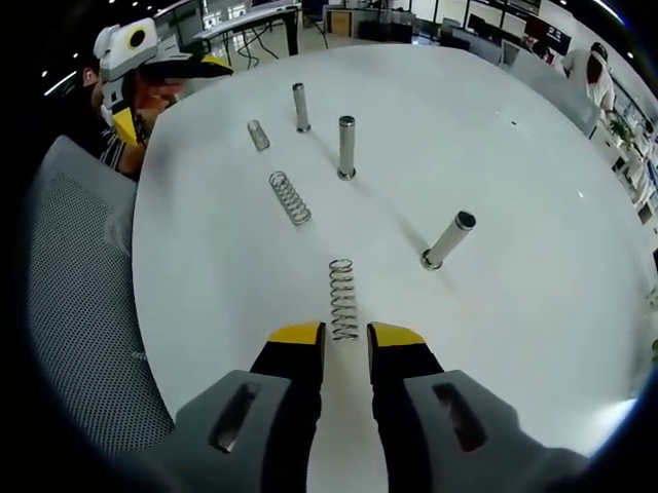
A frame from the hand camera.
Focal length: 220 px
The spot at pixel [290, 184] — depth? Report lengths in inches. 7.8 in
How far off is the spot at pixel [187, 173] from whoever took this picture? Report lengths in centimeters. 21.8 cm
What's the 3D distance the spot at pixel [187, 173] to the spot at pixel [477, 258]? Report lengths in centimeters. 32.6 cm
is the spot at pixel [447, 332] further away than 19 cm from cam no
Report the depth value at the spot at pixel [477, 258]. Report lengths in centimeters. 15.5 cm
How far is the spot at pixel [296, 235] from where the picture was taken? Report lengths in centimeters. 16.8 cm
